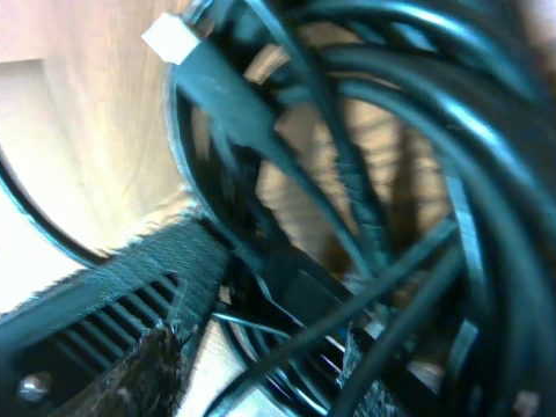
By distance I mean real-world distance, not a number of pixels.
**how far away is pixel (242, 234) from pixel (0, 356)
Answer in a sentence.**
The 3D distance between pixel (0, 356) and pixel (242, 234) comes to 7.1 centimetres.

**What distance separates pixel (178, 239) from the camera? Answer in a sentence.**
Looking through the camera, pixel (178, 239) is about 10.3 centimetres away.

**depth of pixel (0, 356)
Answer in a sentence.**
The depth of pixel (0, 356) is 9.6 centimetres.

**How do pixel (148, 105) and pixel (482, 89) compare, which is closer to the camera? Answer in a sentence.**
Between pixel (148, 105) and pixel (482, 89), the one closer to the camera is pixel (482, 89).

**Could you work out the distance between pixel (178, 239) and pixel (148, 105)? Answer in a sentence.**
The direct distance between pixel (178, 239) and pixel (148, 105) works out to 16.9 centimetres.

**Let me check the distance from pixel (198, 319) to pixel (482, 89). Answer in a sentence.**
Pixel (482, 89) lies at a distance from pixel (198, 319) of about 8.4 centimetres.

**Which would the camera see as farther away: pixel (60, 271) or pixel (242, 234)? Answer in a sentence.**
Comparing how far pixel (60, 271) and pixel (242, 234) are from the camera, the farther is pixel (60, 271).

**From the camera's point of view, is pixel (198, 319) more than 7.8 centimetres away?**
Yes.

